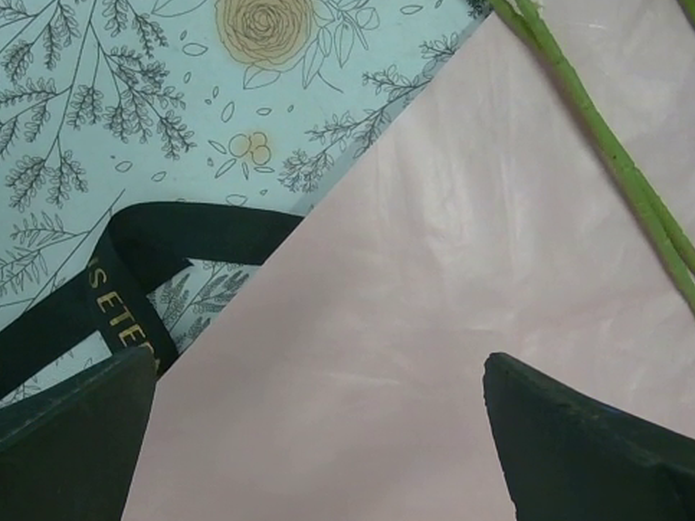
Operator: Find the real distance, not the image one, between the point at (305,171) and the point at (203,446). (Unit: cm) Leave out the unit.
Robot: 13.4
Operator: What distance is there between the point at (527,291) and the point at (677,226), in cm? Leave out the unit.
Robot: 7.0
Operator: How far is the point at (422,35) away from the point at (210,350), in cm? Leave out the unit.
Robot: 15.7
